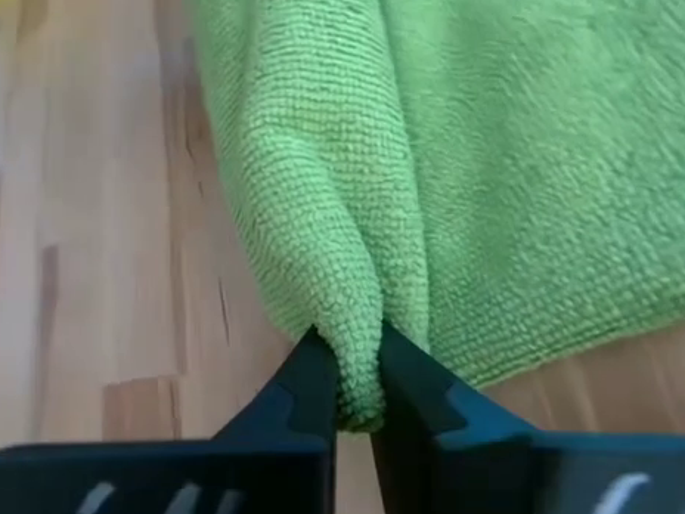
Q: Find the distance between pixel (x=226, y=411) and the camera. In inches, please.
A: 5.3 inches
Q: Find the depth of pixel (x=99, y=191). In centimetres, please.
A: 18.4 centimetres
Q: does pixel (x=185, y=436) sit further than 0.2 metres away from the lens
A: Nope
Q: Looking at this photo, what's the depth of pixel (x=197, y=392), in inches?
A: 5.6 inches
